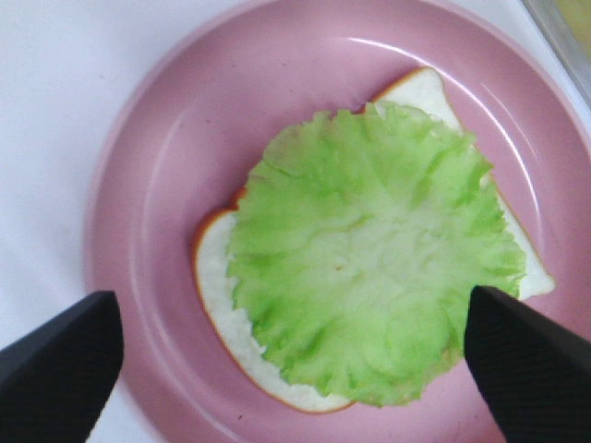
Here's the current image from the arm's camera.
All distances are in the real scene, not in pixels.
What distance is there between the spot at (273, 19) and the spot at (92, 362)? Best guess: 136 mm.
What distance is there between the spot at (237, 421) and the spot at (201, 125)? Best guess: 123 mm.
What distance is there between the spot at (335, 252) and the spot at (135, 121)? Best guess: 89 mm.
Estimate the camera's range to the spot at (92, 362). The camera is 95 mm from the spot at (92, 362).
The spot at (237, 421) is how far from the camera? Close to 190 mm.
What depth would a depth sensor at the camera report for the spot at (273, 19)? About 176 mm from the camera.
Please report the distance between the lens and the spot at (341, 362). 176 mm, roughly.
